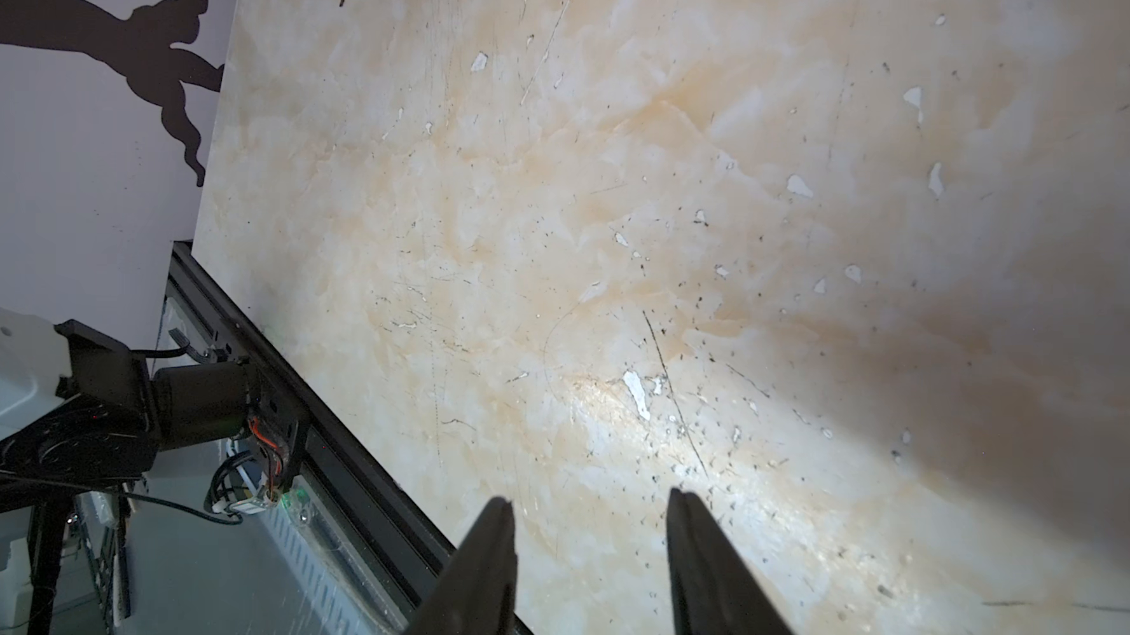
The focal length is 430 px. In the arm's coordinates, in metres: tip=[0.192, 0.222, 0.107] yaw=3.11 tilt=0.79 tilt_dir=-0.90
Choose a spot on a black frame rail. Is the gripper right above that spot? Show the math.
Black frame rail: pixel (365, 475)
Where the gripper would land: (722, 431)
Error right in the picture ~ -0.253 m
Error up in the picture ~ -0.060 m
Picture right, in the arm's axes = (cos(yaw), sin(yaw)) = (cos(3.11), sin(3.11)) = (-1.000, 0.032)
Picture up, in the arm's axes = (-sin(yaw), cos(yaw)) = (-0.032, -1.000)
Move = error right * picture right + error up * picture up = -0.253 * (-1.000, 0.032) + (-0.060) * (-0.032, -1.000) = (0.255, 0.052) m
Goal = tip + move = (0.192, 0.222) + (0.255, 0.052) = (0.447, 0.274) m
Distance to move = sqrt(0.255**2 + 0.052**2) = 0.260 m
Lined up (within 0.02 m)? 0.260 >= 0.02, so no
